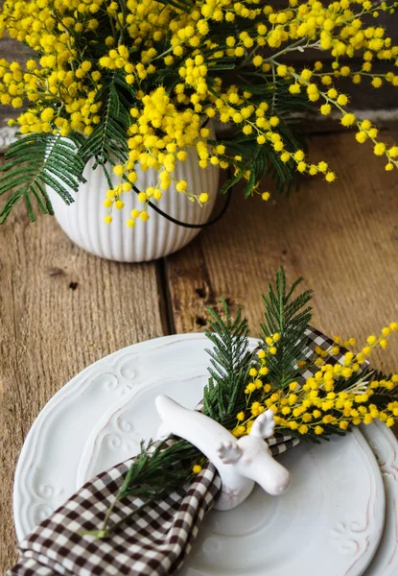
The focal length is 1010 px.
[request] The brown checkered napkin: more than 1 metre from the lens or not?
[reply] No
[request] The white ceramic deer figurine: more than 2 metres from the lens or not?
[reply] No
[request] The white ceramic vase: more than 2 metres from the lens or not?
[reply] No
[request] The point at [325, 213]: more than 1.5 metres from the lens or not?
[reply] No
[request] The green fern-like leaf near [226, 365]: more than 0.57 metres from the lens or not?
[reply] Yes
